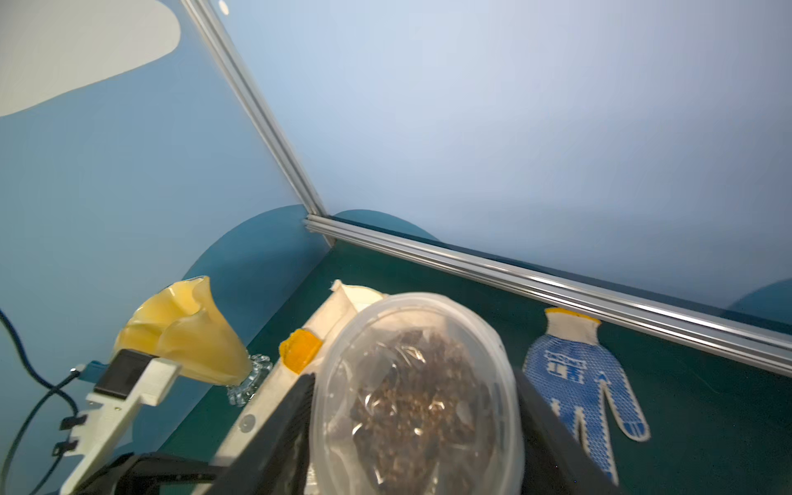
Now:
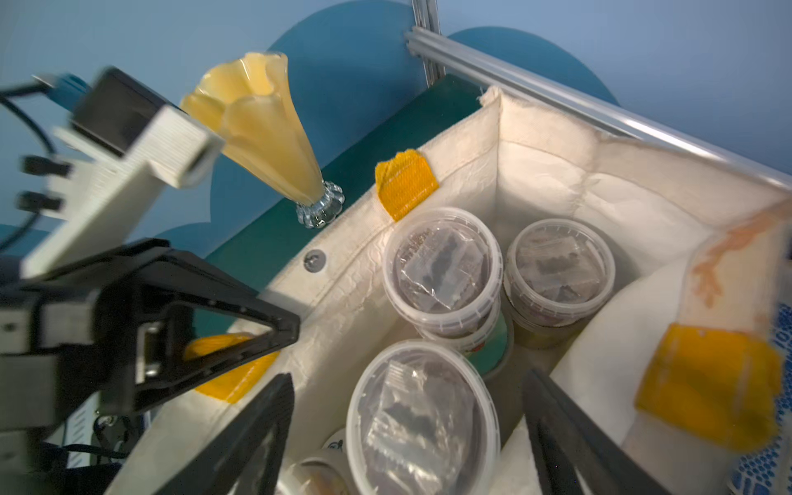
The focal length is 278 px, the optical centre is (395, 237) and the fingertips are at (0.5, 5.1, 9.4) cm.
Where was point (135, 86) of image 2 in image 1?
[133, 356]
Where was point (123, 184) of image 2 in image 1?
[125, 414]
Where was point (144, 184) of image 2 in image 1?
[135, 409]
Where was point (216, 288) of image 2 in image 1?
[179, 466]
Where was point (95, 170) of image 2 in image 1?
[102, 413]
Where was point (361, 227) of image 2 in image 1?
[277, 388]
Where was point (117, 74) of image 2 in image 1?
[125, 352]
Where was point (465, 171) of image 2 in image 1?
[337, 326]
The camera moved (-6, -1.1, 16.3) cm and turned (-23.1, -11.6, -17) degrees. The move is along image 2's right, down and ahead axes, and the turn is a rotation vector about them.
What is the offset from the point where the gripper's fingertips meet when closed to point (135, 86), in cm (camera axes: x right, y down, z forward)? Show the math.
Match in image 1: (133, 356)
Lens distortion: small
Corrected for the turn = (133, 356) rotated by (23.1, 11.6, 17) degrees = (225, 172)
Shift in x = 225 - 135 = 90 px
Pixels from centre = 225 - 395 = -170 px
Depth = (focal length × move right - pixels from centre × move ahead) / shift = (278 × (-6) - (-170) × 16.3) / 90 = (-1668 - (-2771)) / 90 = 1103 / 90 = 12.3 cm
Right of the camera ≈ -11.6 cm
Down from the camera ≈ -6.3 cm
Offset = (right, down, depth) - fingertips = (-11.6, -6.3, 12.3) - (0.5, 5.1, 9.4) = (-12.1, -11.4, 2.9) cm
If I closed now, would that point be between the fingertips? no
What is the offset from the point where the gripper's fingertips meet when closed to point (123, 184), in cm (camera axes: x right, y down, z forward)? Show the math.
Match in image 1: (125, 414)
Lens distortion: small
Corrected for the turn = (125, 414) rotated by (23.1, 11.6, 17) degrees = (220, 214)
Shift in x = 220 - 123 = 97 px
Pixels from centre = 220 - 395 = -175 px
Depth = (focal length × move right - pixels from centre × move ahead) / shift = (278 × (-6) - (-175) × 16.3) / 97 = (-1668 - (-2852.5)) / 97 = 1184.5 / 97 = 12.2 cm
Right of the camera = (x - centre x) × depth / focal length = (123 - 395) × 12.2 / 278 = -11.9 cm
Down from the camera = (y - centre y) × depth / focal length = (184 - 237) × 12.2 / 278 = -2.3 cm
Offset = (right, down, depth) - fingertips = (-11.9, -2.3, 12.2) - (0.5, 5.1, 9.4) = (-12.4, -7.4, 2.8) cm
If I closed now, would that point be between the fingertips? no
